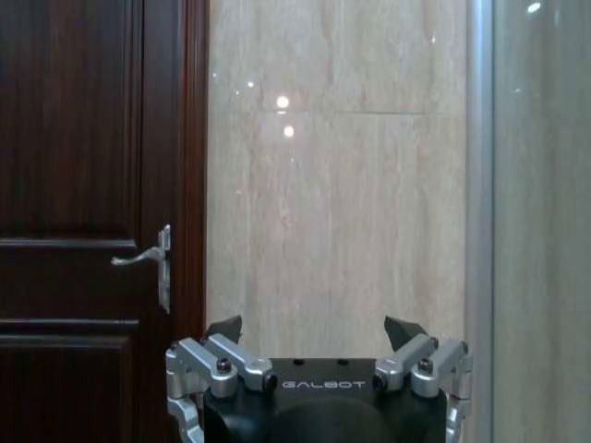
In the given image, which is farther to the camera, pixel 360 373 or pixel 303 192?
pixel 303 192

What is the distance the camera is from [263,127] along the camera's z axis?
1.990 ft

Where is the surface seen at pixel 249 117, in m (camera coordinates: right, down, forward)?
(-0.098, -0.166, 0.607)

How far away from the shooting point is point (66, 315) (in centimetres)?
70.5

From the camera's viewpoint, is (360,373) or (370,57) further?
(370,57)

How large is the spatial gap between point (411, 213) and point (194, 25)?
51.3 cm

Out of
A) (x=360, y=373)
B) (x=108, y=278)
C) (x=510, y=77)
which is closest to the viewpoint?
(x=360, y=373)

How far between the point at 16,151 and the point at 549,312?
3.980 ft

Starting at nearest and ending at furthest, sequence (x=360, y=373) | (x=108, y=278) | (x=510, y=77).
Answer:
1. (x=360, y=373)
2. (x=510, y=77)
3. (x=108, y=278)

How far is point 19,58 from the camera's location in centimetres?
71.6

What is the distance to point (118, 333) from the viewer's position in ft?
2.305

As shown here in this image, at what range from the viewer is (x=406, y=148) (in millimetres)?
604

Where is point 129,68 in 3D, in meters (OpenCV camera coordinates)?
(-0.400, -0.282, 0.709)

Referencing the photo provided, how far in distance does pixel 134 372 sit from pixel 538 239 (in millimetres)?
906

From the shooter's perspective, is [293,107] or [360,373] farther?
[293,107]

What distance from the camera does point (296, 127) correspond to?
606mm

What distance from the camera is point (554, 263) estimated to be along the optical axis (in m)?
0.598

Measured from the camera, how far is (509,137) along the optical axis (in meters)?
0.556

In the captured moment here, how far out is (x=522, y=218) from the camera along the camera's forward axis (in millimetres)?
577

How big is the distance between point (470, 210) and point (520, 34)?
260mm

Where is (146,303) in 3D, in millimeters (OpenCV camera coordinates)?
(-356, 134, 701)

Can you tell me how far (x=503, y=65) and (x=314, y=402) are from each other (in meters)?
0.646

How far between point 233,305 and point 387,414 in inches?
20.29
